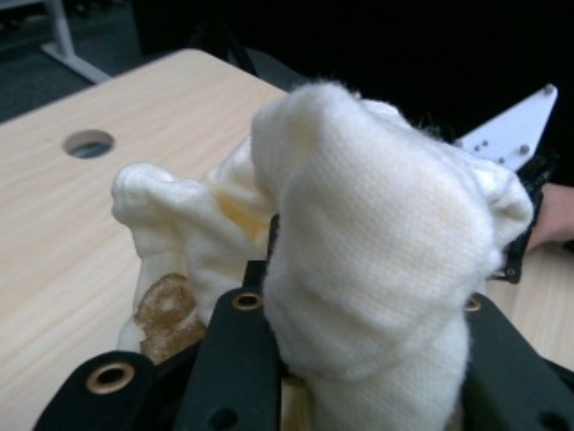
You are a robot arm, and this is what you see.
Question: How far from the camera would you say the cloth at 366,250 is (centimetres)? No need to be exact.
Answer: 5 centimeters.

Question: What's the distance to the brownish stain at 164,311 from the camera position (centimetres)? No need to be exact.
Answer: 16 centimeters.

Question: Distance, the brownish stain at 164,311 to the spot at 571,241 (centimetres)? No need to be exact.
Answer: 42 centimeters.

Question: Tell me the distance between the camera and the spot at 29,237. Give it in centimetres. No need to be exact.
Answer: 33 centimeters.

Question: Distance from camera: which is greater, the spot at 571,241 or the spot at 33,334?
Answer: The spot at 571,241.

